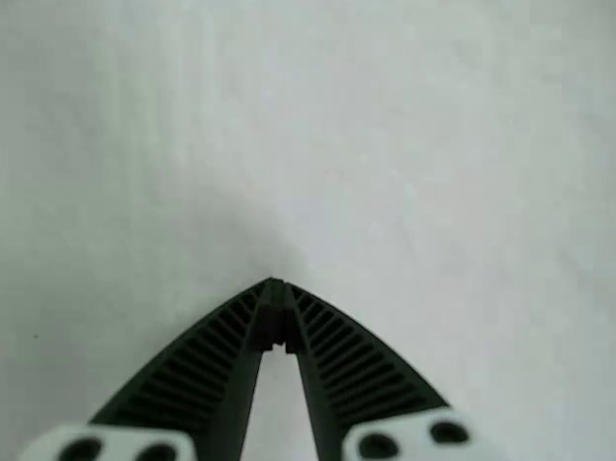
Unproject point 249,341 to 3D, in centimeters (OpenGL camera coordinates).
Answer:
(-1.3, -2.5, -10.1)

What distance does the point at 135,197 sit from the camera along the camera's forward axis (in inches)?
5.08

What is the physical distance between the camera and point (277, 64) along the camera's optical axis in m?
0.118

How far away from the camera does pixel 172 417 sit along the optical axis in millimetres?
81

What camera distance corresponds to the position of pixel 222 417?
8.2 cm

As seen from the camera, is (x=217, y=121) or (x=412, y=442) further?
(x=217, y=121)

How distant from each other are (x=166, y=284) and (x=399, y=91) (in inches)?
3.37

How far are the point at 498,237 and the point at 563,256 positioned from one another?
0.017 m

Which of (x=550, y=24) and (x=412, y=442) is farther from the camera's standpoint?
(x=550, y=24)

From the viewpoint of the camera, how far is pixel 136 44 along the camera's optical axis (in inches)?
4.78

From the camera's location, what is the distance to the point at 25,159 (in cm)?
13.1

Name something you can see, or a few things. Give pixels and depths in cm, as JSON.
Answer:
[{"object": "white table", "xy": [407, 131], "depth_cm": 11.7}]

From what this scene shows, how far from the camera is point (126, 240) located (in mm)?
132

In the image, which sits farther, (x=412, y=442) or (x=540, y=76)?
(x=540, y=76)

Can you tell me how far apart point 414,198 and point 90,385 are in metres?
0.115

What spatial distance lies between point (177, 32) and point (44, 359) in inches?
4.25

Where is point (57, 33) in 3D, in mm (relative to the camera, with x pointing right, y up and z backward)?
(-69, 55, -123)

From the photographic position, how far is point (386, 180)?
4.71 inches
